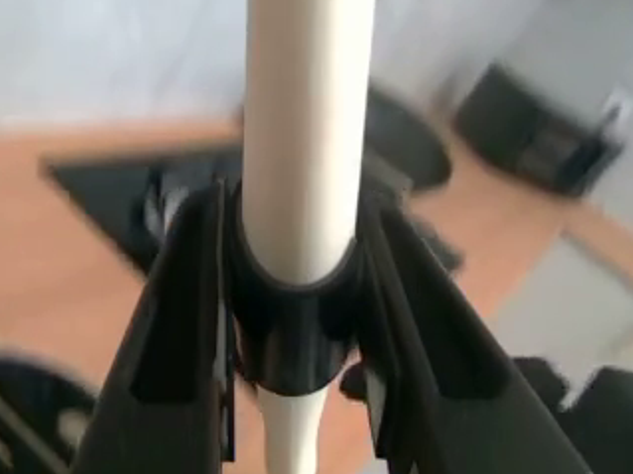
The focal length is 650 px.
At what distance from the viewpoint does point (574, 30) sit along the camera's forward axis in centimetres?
180.7

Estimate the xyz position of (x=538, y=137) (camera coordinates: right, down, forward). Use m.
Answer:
(0.523, -0.238, 1.612)

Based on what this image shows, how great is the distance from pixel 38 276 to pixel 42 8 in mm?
308

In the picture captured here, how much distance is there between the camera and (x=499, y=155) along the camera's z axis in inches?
65.02

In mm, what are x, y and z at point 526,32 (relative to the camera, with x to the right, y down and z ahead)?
(573, -566, 1860)

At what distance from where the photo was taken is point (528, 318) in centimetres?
151.5

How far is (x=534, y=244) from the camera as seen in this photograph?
1392 mm

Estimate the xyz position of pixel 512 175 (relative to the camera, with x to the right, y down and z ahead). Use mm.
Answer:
(480, -154, 1673)

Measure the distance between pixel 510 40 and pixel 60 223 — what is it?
1.544 m

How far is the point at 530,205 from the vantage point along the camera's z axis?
5.238ft

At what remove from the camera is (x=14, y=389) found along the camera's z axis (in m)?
0.264

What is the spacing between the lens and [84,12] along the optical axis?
736 millimetres

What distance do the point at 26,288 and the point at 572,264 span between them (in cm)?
130.1

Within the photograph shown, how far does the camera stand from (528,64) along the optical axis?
187.1 centimetres

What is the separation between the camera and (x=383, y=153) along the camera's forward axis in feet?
3.578
